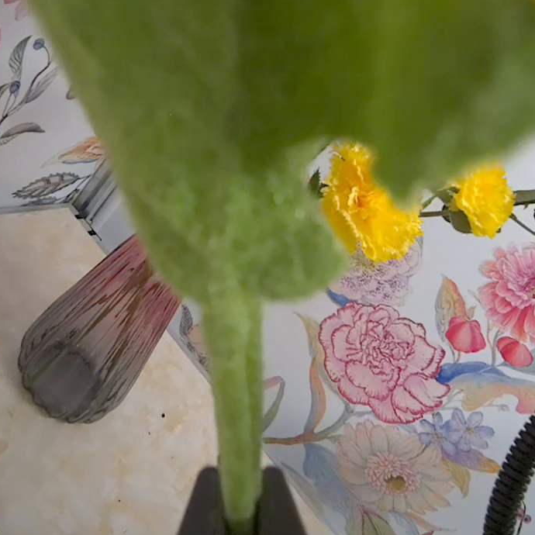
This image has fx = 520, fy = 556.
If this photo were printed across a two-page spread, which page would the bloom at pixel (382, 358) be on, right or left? right
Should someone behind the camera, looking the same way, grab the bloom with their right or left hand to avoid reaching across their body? right
